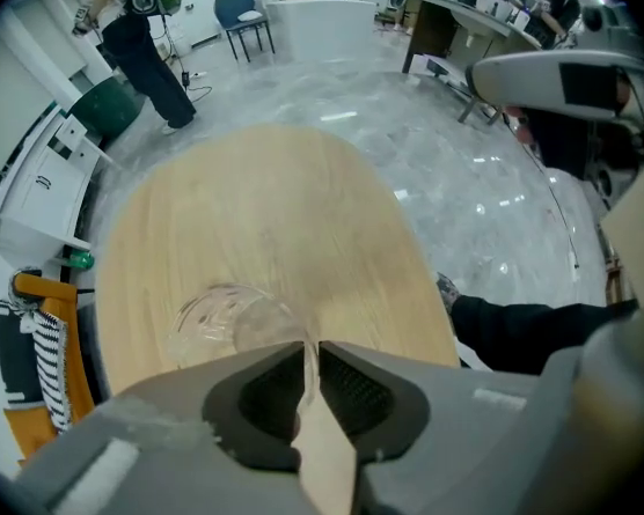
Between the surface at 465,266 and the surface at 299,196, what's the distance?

29.5 in

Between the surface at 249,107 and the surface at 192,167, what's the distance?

42.2 in

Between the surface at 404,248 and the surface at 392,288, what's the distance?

1.8 in

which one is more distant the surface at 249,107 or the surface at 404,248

the surface at 249,107

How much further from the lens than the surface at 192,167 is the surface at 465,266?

16.4 in

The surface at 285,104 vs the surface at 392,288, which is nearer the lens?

the surface at 392,288

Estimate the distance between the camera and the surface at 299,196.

7.3 in

